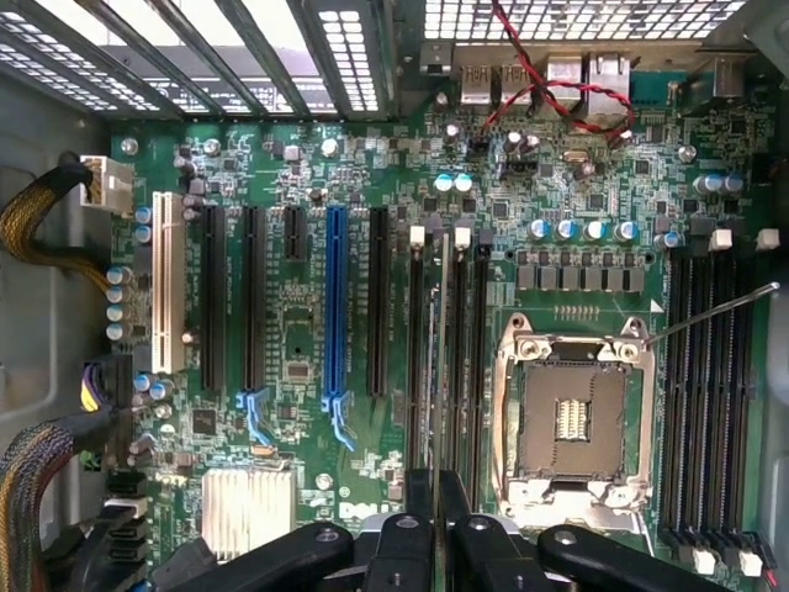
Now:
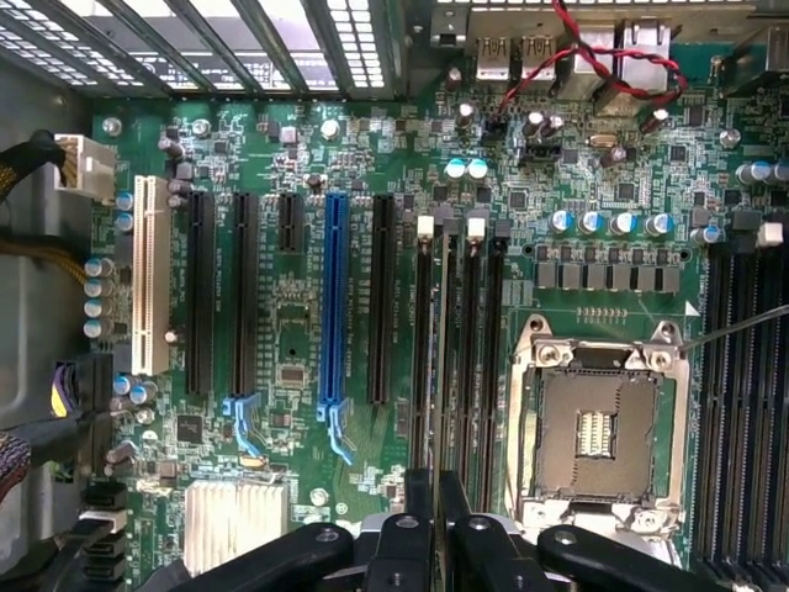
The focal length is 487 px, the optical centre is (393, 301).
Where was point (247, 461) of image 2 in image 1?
[257, 450]
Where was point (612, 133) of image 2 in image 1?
[583, 150]
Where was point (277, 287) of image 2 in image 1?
[283, 292]
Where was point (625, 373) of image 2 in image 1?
[598, 364]
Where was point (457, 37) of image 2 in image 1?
[443, 67]
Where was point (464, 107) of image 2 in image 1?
[450, 128]
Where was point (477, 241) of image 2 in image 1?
[464, 248]
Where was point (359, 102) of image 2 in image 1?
[355, 123]
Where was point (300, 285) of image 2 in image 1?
[304, 289]
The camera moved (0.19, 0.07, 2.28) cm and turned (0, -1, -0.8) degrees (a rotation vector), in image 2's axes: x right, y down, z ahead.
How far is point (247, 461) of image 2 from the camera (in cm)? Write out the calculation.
Same point in image 1: (257, 450)
Lens distortion: small
With the camera's turn undone = (257, 450) rotated by (0, 1, 0.8) degrees = (264, 447)
Parallax in x = 264 − 247 = 17 px
Pixels from centre = 264 − 393 = -129 px
Depth = (focal length × move right − pixels from centre × move ahead) ÷ parallax = (487 × 0.19 − (-129) × 2.28) ÷ 17 = (92.53 − (-294.12)) ÷ 17 = 386.65 ÷ 17 = 22.7 cm
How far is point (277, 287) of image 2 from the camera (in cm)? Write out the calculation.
Same point in image 1: (283, 292)
Lens distortion: small
With the camera's turn undone = (283, 292) rotated by (0, 1, 0.8) degrees = (292, 291)
Parallax in x = 292 − 277 = 15 px
Pixels from centre = 292 − 393 = -101 px
Depth = (focal length × move right − pixels from centre × move ahead) ÷ parallax = (487 × 0.19 − (-101) × 2.28) ÷ 15 = (92.53 − (-230.28)) ÷ 15 = 322.81 ÷ 15 = 21.5 cm
